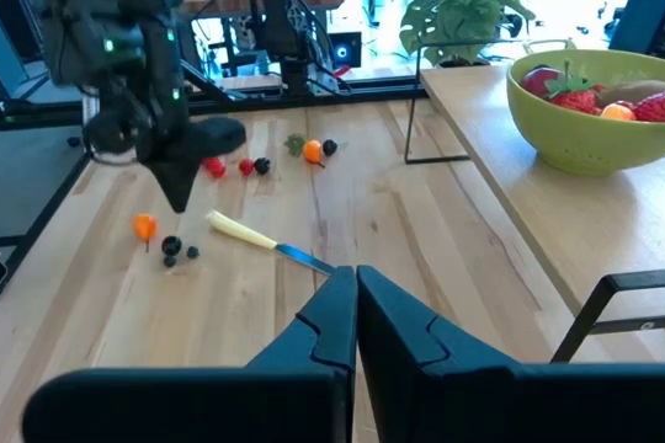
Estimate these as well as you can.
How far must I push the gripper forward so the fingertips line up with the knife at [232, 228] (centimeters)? Projected onto the approach axis, the distance from the fingertips to the knife at [232, 228] comes to 37.7 centimeters.
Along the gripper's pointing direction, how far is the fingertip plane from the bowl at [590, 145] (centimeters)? In the gripper's forward direction, the gap from the tips to the bowl at [590, 145] measures 19.1 centimeters.
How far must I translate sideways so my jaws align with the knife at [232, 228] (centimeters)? For the fingers to line up with the knife at [232, 228], the hand should shift 12.8 centimeters left.
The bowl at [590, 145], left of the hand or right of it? The bowl at [590, 145] is positioned to the gripper's right.
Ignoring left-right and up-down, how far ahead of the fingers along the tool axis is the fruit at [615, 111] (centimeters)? Along where the gripper points, the separation between its tips and the fruit at [615, 111] is 19.3 centimeters.
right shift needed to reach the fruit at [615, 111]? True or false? true
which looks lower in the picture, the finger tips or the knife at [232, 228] In the picture, the finger tips appear lower than the knife at [232, 228].
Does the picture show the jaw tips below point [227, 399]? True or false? False.
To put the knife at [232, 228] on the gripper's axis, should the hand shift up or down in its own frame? In the tool frame, the vertical direction toward the knife at [232, 228] is down.
